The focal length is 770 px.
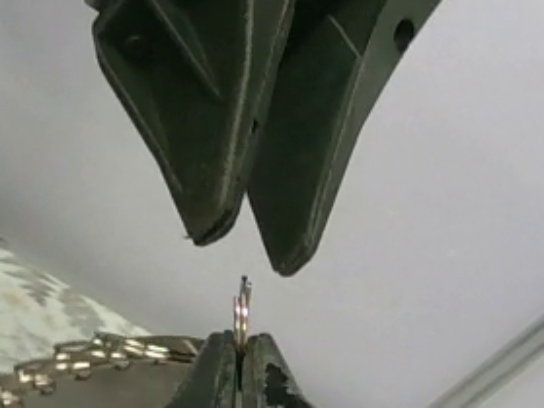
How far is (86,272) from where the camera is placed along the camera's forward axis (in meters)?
0.90

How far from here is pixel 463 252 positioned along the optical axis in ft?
3.12

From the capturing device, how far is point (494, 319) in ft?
3.31

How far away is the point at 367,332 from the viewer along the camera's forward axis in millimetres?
997

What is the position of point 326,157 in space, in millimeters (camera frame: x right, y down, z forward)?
(14, -12, 202)

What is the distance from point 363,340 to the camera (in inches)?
39.47

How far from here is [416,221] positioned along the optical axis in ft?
3.02

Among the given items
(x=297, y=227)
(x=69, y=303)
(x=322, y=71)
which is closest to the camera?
(x=297, y=227)

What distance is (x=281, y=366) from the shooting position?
12.5 cm

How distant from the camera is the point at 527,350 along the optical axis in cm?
101.8

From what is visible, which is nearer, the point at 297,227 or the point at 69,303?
the point at 297,227

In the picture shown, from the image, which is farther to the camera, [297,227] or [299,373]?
[299,373]

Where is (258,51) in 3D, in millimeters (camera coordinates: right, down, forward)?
(-3, -37, 191)

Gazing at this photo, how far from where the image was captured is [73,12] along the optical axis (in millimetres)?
751

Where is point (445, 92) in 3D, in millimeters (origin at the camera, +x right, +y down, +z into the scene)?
(187, -119, 841)

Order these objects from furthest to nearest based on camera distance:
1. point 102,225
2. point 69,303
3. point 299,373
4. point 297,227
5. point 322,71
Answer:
1. point 299,373
2. point 102,225
3. point 69,303
4. point 322,71
5. point 297,227

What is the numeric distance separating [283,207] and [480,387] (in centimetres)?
92.0

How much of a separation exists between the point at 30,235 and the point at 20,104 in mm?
159

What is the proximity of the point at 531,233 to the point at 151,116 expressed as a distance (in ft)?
2.68

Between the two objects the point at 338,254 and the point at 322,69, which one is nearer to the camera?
the point at 322,69

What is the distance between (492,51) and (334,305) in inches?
14.08

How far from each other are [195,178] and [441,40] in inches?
26.44

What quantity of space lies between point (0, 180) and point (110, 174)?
0.12 metres
